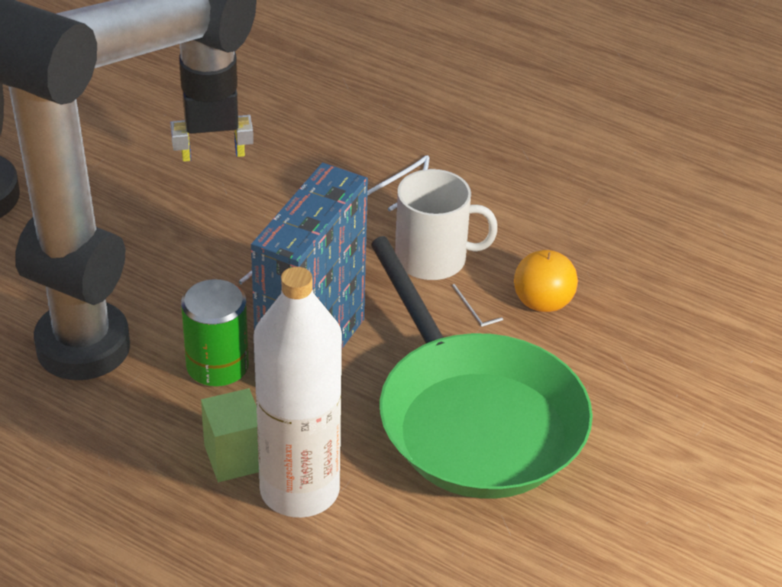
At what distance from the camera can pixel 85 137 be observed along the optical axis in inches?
87.48

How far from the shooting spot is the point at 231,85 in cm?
195.2

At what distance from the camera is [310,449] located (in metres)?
1.67

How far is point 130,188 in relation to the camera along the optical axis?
7.033 feet

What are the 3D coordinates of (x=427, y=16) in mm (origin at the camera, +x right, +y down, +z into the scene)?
(56, -428, 2474)

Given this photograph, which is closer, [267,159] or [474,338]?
[474,338]

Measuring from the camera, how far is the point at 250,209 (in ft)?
6.95

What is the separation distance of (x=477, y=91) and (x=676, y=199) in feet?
1.16

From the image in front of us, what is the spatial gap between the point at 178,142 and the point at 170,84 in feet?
1.10

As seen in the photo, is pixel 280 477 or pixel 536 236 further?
pixel 536 236

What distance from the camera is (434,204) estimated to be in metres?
2.06

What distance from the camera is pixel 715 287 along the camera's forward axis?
2.03 metres

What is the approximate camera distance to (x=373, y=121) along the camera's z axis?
7.449ft

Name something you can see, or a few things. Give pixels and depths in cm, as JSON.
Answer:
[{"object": "bottle", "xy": [298, 400], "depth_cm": 161.4}, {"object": "block", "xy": [231, 434], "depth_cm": 172.7}]

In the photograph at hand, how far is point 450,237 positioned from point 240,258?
273 millimetres

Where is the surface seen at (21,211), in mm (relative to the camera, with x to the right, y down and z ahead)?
(-486, -108, 2102)

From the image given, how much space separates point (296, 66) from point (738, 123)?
0.65 meters

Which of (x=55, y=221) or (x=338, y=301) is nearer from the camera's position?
(x=55, y=221)
